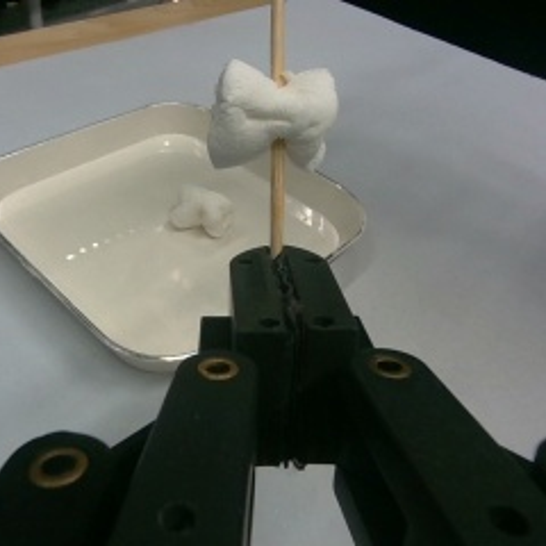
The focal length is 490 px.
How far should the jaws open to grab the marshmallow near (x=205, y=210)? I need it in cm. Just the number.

2.0

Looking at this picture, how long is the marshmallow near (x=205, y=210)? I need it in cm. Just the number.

2.8

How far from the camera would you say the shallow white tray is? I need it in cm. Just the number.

25.1

